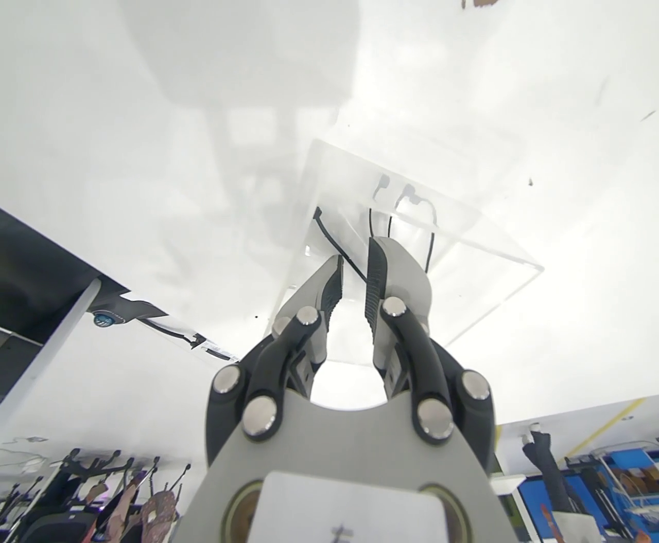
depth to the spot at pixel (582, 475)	3650 millimeters
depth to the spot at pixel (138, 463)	2414 millimeters
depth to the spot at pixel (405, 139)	97 millimeters
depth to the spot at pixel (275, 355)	74 millimeters
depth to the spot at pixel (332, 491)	46 millimeters
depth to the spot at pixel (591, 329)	205 millimeters
